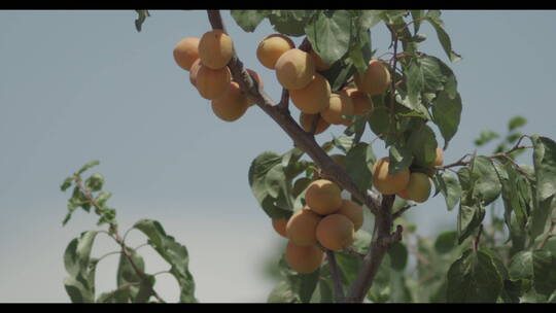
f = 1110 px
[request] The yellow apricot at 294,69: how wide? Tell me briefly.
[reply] Something like 0.040 m.
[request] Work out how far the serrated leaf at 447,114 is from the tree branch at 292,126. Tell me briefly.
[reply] About 0.158 m apart.
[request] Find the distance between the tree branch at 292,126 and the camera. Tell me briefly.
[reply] Approximately 1.149 m.
